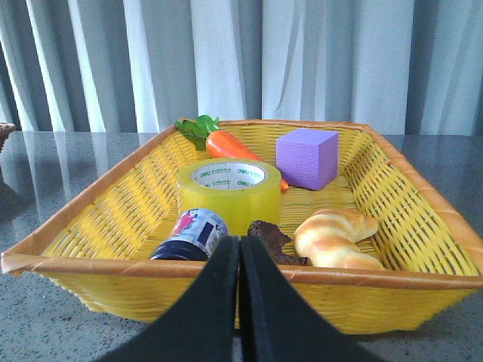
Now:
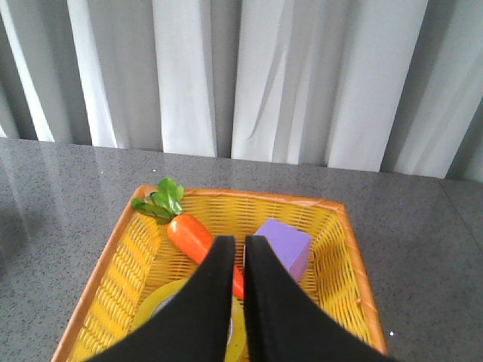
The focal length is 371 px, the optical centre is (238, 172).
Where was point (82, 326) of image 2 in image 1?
[133, 169]
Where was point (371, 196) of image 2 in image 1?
[398, 146]
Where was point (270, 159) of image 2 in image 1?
hidden
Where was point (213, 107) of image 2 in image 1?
[243, 82]
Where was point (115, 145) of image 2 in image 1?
[158, 131]
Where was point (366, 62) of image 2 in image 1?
[374, 22]
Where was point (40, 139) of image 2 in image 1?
[92, 131]
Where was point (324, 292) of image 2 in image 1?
[356, 181]
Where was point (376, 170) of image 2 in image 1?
[402, 133]
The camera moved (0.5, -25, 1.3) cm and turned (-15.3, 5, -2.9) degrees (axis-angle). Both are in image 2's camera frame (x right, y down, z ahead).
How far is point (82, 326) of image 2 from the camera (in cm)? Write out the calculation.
In image 1: (133, 169)
Lens distortion: small
With the camera's turn undone = (133, 169) rotated by (15.3, -5, 2.9) degrees = (95, 59)
Parallax in y = 59 − 326 = -267 px
Pixels from centre = 59 − 172 = -113 px
Depth = (focal length × move down − pixels from centre × move ahead) ÷ parallax = (371 × (-25) − (-113) × 1.3) ÷ (-267) = (-9275 − (-146.9)) ÷ (-267) = -9128.1 ÷ (-267) = 34.2 cm
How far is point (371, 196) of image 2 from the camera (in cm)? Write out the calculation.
In image 1: (398, 146)
Lens distortion: small
With the camera's turn undone = (398, 146) rotated by (15.3, -5, 2.9) degrees = (372, 52)
Parallax in y = 52 − 196 = -144 px
Pixels from centre = 52 − 172 = -120 px
Depth = (focal length × move down − pixels from centre × move ahead) ÷ parallax = (371 × (-25) − (-120) × 1.3) ÷ (-144) = (-9275 − (-156)) ÷ (-144) = -9119 ÷ (-144) = 63.3 cm
